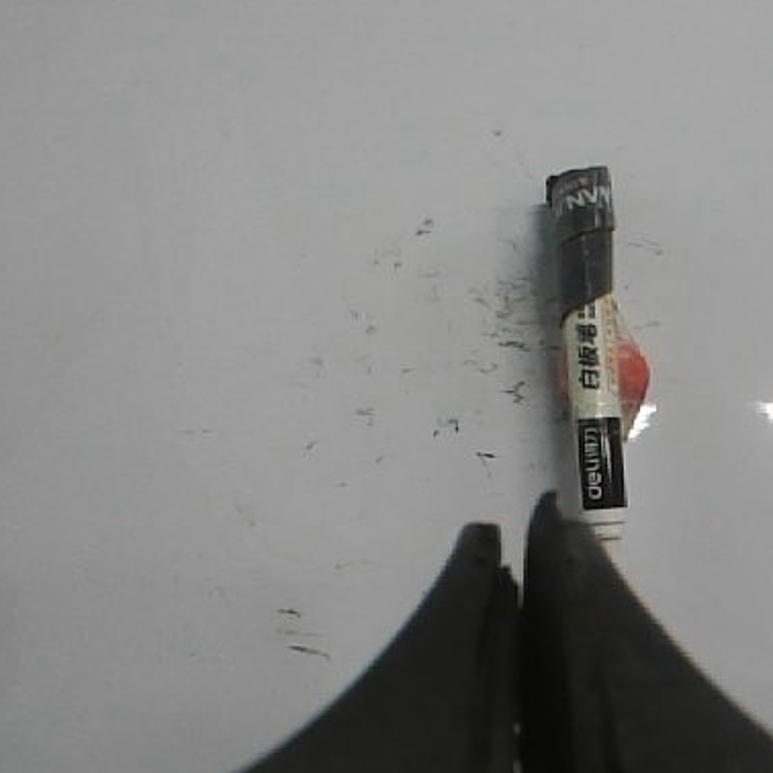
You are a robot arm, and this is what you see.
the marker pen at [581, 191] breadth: 0.016 m
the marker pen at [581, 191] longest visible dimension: 0.115 m
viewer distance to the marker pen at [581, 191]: 0.312 m
